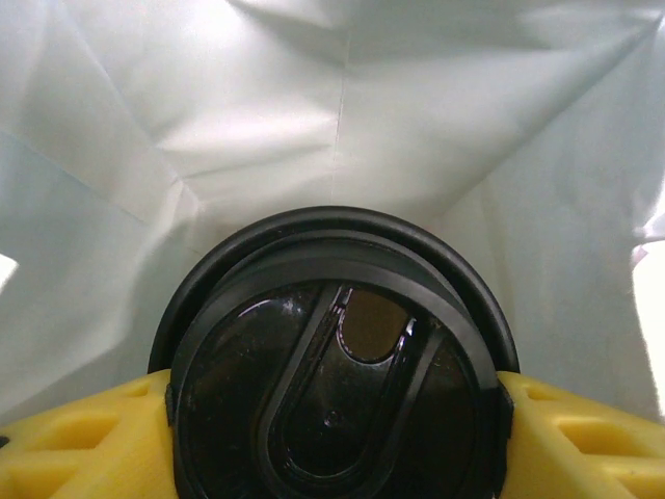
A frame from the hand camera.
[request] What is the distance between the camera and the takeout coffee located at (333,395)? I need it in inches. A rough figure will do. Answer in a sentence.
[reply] The distance from the camera to the takeout coffee located at (333,395) is 3 inches.
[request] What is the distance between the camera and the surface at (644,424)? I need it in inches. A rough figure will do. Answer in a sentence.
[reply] The distance from the camera to the surface at (644,424) is 3 inches.
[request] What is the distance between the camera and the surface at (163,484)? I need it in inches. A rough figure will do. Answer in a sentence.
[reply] The distance from the camera to the surface at (163,484) is 3 inches.
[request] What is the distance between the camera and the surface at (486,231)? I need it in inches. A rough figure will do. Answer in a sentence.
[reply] The distance from the camera to the surface at (486,231) is 8 inches.
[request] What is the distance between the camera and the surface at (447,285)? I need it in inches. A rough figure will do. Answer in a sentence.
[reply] The distance from the camera to the surface at (447,285) is 4 inches.
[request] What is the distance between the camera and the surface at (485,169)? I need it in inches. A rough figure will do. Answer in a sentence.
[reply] The distance from the camera to the surface at (485,169) is 8 inches.
